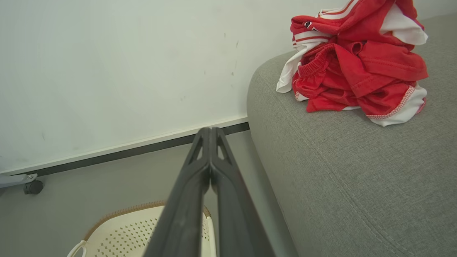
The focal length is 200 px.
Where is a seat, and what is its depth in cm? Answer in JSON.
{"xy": [346, 179], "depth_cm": 23.6}
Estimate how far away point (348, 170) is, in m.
0.240
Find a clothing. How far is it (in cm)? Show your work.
Position in the image: (358, 62)
Edges: (291, 32), (420, 56)
Apparent size = √((420 - 291)² + (56 - 32)²) = 131 px
Physical size ≈ 17.6 cm
Depth = focal length × physical size / apparent size = 200 × 17.6 / 131 = 26.9 cm
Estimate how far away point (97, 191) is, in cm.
74.0
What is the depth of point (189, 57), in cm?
63.3
